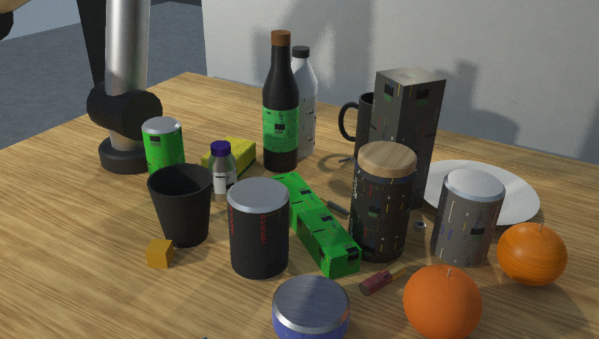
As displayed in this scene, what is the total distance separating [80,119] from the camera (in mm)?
960

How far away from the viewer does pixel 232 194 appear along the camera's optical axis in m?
0.54

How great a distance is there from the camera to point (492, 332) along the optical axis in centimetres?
51.3

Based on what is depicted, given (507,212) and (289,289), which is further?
(507,212)

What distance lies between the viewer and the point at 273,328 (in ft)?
1.68

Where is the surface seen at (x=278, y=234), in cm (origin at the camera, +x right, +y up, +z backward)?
(-2.4, -7.6, -54.3)

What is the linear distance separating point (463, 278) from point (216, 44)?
98.8cm

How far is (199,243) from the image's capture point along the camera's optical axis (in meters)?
0.63

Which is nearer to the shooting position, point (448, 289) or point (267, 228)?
point (448, 289)

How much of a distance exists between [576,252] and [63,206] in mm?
737

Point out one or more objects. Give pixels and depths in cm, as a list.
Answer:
- plug (336, 207): 69.9 cm
- block (159, 253): 57.5 cm
- battery (382, 278): 55.8 cm
- jar (382, 200): 54.8 cm

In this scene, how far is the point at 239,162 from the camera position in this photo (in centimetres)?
76.4

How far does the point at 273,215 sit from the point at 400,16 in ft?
2.14

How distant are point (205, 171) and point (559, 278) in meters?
0.48

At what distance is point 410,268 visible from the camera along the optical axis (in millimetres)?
600

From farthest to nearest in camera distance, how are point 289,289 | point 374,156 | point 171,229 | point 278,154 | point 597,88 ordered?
point 597,88 > point 278,154 > point 171,229 > point 374,156 > point 289,289

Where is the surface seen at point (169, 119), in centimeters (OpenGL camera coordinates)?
(-18.4, 7.0, -65.4)

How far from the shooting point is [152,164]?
65.2 cm
